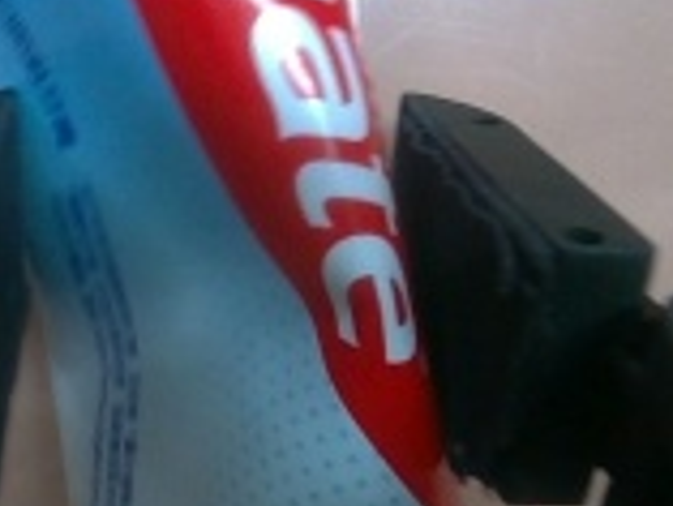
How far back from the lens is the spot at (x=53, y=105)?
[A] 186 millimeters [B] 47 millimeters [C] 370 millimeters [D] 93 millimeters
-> D
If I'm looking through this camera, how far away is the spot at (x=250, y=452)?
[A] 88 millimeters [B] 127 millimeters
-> A
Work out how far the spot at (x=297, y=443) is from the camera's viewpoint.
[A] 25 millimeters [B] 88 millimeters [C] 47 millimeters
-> B
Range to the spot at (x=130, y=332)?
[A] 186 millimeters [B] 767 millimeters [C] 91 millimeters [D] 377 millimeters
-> C
